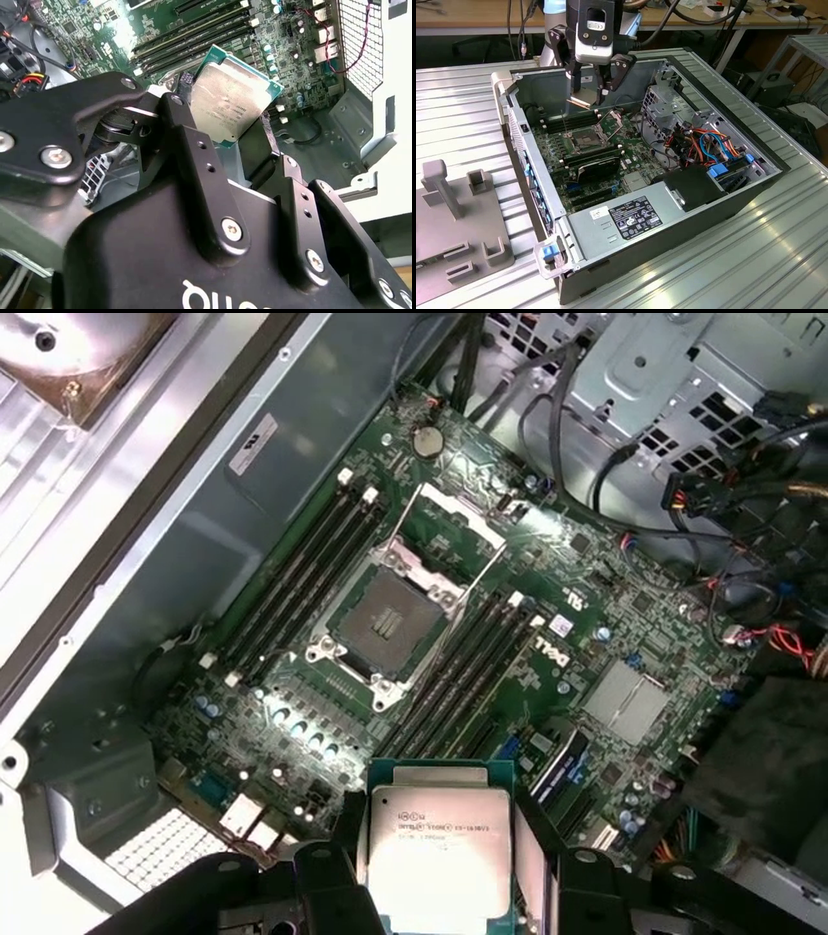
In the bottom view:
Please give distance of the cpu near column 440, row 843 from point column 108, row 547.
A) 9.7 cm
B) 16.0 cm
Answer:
B
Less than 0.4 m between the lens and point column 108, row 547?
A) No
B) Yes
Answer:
B
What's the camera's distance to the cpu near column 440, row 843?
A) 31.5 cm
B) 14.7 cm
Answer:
B
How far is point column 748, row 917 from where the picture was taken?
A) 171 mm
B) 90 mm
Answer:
B
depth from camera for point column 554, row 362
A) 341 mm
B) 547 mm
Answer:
A
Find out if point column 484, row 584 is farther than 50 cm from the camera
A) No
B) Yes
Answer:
A
